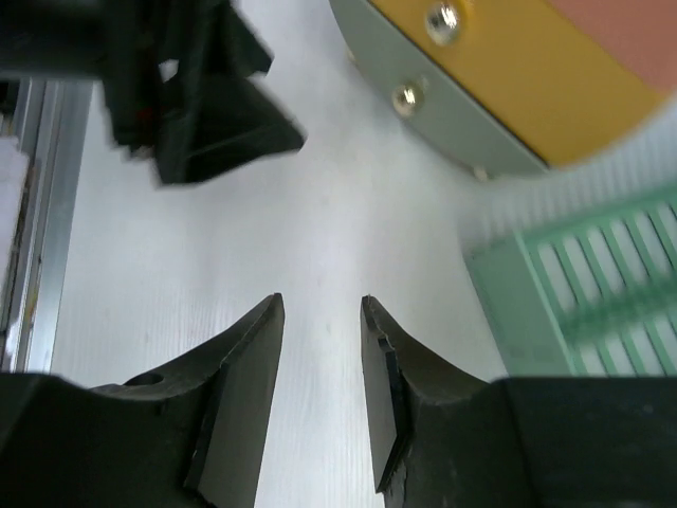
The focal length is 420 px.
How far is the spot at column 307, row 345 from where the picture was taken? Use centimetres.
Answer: approx. 32.6cm
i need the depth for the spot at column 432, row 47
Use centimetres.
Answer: approx. 26.2cm
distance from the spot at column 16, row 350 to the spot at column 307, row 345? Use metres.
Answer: approx. 0.228m
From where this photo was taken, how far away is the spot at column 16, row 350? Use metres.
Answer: approx. 0.320m
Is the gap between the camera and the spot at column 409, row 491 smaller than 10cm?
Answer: yes
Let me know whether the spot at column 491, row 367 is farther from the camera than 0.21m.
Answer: yes
